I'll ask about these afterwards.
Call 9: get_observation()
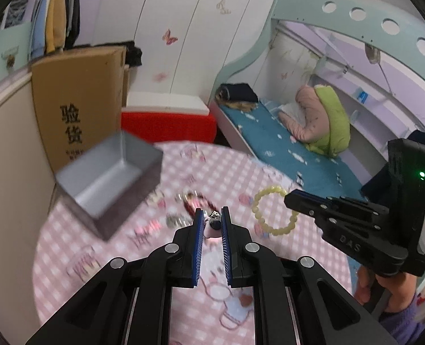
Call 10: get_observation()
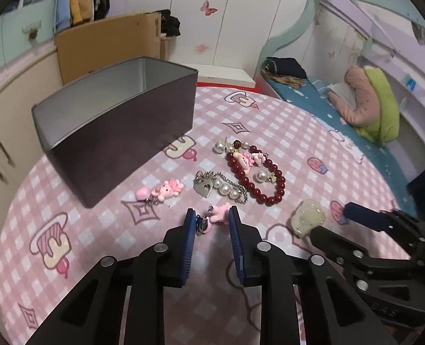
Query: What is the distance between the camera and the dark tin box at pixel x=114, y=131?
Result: 4.1 inches
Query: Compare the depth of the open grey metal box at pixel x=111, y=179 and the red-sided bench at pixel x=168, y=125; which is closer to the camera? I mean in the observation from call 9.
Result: The open grey metal box
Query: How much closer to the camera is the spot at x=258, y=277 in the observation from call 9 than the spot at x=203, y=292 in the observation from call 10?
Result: 1.4 inches
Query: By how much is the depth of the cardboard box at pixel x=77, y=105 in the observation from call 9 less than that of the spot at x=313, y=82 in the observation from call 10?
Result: 30.0 inches
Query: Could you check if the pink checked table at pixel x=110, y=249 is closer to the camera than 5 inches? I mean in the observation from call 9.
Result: Nope
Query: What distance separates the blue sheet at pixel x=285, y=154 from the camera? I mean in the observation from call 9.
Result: 44.6 inches
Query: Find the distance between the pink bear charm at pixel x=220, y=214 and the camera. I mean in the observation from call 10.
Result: 5.1 inches
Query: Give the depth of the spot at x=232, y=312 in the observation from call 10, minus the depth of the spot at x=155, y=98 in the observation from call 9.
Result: -45.8 inches
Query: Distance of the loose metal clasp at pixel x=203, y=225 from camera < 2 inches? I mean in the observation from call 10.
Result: Nope
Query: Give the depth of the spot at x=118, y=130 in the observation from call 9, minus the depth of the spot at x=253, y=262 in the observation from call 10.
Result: 33.2 inches
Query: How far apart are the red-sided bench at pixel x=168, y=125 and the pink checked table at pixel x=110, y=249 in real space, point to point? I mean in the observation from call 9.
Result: 45.7 inches
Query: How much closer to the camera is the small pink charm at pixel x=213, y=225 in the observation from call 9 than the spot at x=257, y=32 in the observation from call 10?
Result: 35.9 inches
